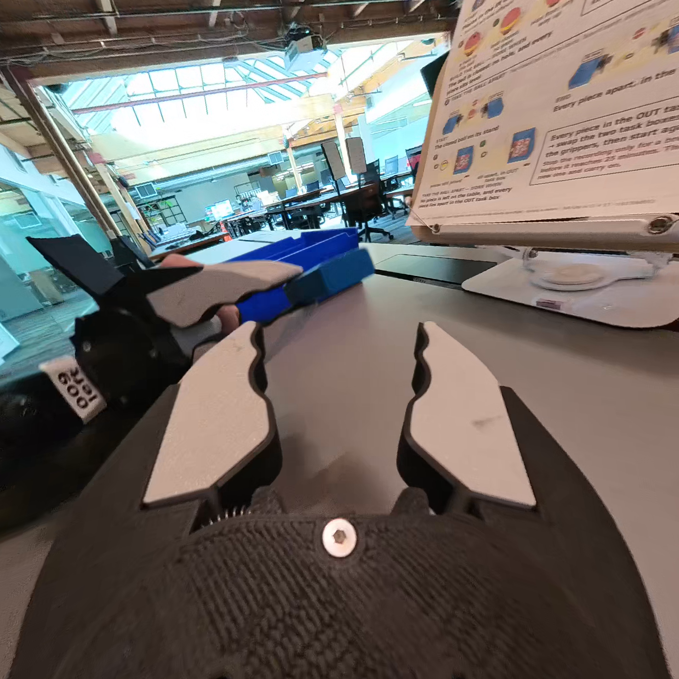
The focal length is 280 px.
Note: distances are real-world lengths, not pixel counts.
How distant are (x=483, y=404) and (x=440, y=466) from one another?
0.026 m

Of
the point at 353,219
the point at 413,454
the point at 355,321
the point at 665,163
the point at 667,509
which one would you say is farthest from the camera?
the point at 353,219

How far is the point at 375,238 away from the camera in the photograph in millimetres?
4288

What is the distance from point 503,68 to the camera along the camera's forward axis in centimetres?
29.2

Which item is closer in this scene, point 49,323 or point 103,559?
point 103,559

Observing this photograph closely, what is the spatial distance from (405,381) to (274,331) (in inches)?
10.06

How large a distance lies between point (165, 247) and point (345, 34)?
488.6 cm

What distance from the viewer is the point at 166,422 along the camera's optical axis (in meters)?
0.076

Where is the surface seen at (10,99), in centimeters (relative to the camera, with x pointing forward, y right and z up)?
(392.5, -453.4, 330.6)

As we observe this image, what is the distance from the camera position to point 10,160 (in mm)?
4582

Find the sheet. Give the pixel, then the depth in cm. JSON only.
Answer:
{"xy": [558, 121], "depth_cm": 25.1}

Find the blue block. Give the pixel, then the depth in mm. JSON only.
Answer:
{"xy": [330, 279], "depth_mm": 135}

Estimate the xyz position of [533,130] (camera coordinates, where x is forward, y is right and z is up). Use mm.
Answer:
(268, 182, 196)

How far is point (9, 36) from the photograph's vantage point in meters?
3.179

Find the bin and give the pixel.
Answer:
(294, 253)

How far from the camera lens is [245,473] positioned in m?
0.066

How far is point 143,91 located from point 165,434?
6.925 metres

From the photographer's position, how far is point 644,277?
319mm

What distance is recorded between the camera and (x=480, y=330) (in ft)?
1.062

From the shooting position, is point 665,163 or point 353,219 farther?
point 353,219

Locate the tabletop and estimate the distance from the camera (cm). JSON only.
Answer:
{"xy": [367, 367], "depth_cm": 31.7}
